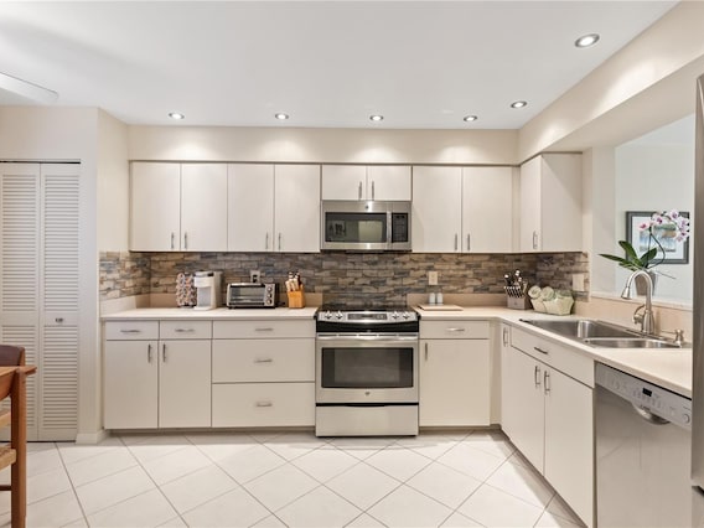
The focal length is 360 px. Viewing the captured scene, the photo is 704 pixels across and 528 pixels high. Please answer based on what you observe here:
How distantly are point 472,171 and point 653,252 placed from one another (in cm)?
151

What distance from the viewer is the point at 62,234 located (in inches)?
108

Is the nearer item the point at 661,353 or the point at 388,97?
the point at 661,353

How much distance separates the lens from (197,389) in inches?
109

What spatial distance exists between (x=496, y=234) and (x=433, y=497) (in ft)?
6.91

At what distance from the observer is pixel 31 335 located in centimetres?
274

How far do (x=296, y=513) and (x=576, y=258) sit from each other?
267cm

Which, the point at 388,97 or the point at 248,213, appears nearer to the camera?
the point at 388,97

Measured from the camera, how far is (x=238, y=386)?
2.79 metres

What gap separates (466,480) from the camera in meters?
2.21

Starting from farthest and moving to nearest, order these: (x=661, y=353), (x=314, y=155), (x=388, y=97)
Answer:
1. (x=314, y=155)
2. (x=388, y=97)
3. (x=661, y=353)

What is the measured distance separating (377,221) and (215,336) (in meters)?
1.60

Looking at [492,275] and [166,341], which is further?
[492,275]

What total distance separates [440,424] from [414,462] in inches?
17.9

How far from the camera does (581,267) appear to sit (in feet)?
9.03

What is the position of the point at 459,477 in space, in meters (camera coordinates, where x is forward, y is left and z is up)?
(2.23, -0.68, -1.35)

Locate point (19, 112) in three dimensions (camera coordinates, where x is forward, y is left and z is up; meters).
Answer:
(2.73, 2.44, 1.12)

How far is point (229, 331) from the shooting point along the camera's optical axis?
2.80 metres

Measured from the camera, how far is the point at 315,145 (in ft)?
10.2

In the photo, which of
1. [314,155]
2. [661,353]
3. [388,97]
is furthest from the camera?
[314,155]

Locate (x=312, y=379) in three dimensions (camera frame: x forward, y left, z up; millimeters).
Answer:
(2798, 297, -901)

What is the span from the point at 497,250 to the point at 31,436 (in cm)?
394

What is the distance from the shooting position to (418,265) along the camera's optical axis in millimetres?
3447
